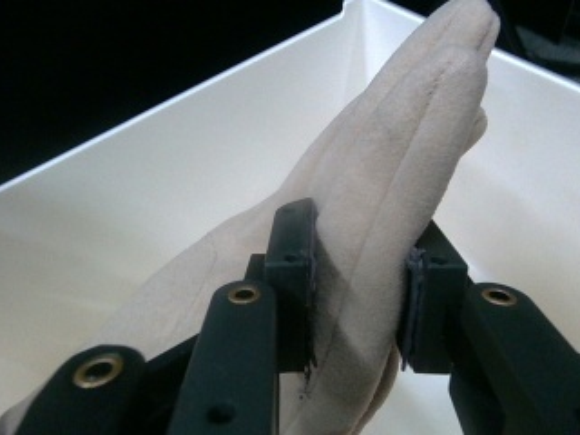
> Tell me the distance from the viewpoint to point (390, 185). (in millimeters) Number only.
81
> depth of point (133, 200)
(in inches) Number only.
8.5
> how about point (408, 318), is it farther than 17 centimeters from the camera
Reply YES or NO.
NO
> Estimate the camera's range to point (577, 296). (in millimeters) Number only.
187
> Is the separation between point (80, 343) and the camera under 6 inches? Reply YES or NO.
NO
